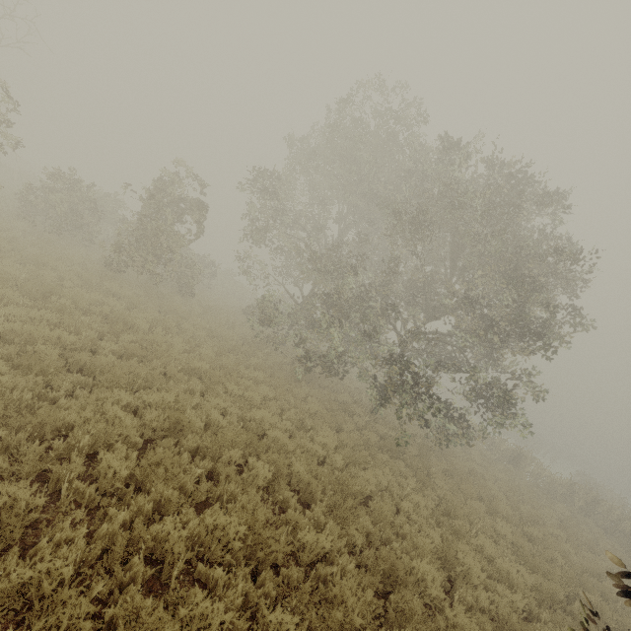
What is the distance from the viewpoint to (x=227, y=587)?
412cm

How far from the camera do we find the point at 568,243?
500 inches

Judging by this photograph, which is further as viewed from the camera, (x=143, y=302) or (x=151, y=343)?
(x=143, y=302)

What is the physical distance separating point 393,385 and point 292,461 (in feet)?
16.2

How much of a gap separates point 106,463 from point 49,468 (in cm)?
85

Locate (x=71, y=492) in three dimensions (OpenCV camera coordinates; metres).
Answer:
(-3.20, 2.32, 4.14)

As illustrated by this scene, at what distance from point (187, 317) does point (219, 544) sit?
39.7ft

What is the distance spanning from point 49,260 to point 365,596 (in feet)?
45.9

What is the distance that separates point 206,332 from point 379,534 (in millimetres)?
9654

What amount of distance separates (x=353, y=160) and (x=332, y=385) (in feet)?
37.7

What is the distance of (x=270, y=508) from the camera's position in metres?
6.03

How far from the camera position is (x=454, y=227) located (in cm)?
1347

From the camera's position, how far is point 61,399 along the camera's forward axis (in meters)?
5.50

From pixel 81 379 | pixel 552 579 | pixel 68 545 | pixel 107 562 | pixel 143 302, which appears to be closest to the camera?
pixel 68 545

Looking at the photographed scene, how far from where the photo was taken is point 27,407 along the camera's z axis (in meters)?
5.25

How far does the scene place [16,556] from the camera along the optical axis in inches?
120

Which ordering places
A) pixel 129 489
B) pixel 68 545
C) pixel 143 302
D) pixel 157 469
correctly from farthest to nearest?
pixel 143 302
pixel 157 469
pixel 129 489
pixel 68 545

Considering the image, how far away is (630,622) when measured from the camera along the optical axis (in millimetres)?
8328

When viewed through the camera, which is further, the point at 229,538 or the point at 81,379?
the point at 81,379

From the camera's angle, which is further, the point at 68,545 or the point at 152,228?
the point at 152,228

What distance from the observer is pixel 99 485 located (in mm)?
4621

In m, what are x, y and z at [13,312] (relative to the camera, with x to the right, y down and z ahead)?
(-6.87, -0.08, 7.17)

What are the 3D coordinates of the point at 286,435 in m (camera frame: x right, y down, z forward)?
(-0.76, 3.14, 8.26)
